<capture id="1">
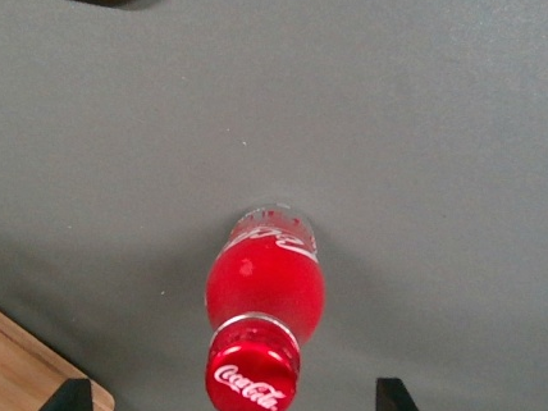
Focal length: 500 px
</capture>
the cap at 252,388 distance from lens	5.5 in.
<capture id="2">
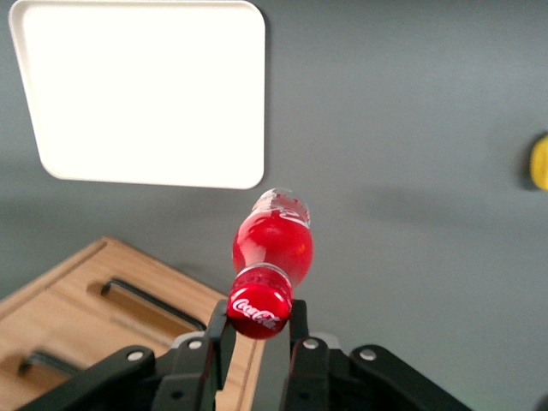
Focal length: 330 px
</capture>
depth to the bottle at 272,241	7.6 in.
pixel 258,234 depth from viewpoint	7.8 in.
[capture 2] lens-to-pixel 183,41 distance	18.5 in.
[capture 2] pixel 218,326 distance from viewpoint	5.0 in.
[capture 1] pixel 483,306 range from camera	12.8 in.
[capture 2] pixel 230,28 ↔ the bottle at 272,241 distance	15.1 in.
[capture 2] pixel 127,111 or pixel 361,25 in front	Pixel 361,25.
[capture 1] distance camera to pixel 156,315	12.9 in.
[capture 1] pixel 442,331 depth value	12.9 in.
